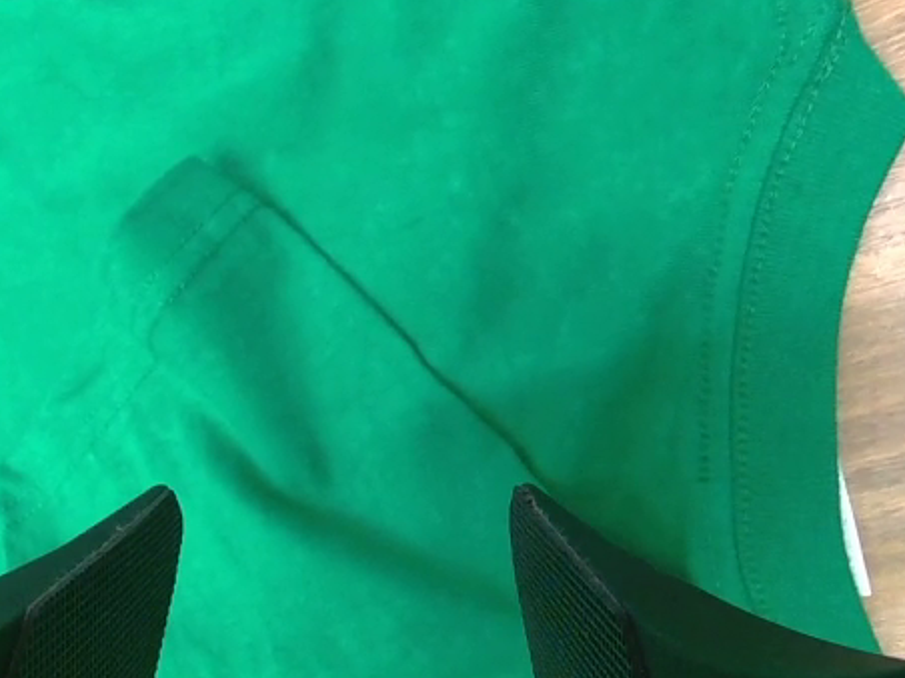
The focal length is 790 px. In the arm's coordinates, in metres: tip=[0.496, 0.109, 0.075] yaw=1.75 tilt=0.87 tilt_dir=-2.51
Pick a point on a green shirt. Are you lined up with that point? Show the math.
Green shirt: at (333, 229)
Going straight down, the gripper lands at: (448, 458)
Gap right in the image ≈ -0.032 m
Gap up in the image ≈ 0.059 m
Image right, in the arm's axes = (cos(yaw), sin(yaw)) = (cos(1.75), sin(1.75)) = (-0.178, 0.984)
Image up, in the arm's axes = (-sin(yaw), cos(yaw)) = (-0.984, -0.178)
Move = gap right · image right + gap up · image up = -0.032 · (-0.178, 0.984) + 0.059 · (-0.984, -0.178) = (-0.052, -0.042) m
Goal = tip + move = (0.496, 0.109) + (-0.052, -0.042) = (0.444, 0.067) m
Distance to move = √((-0.052)² + (-0.042)²) = 0.067 m
Lined up (within 0.02 m)? 0.067 ≥ 0.02, so no
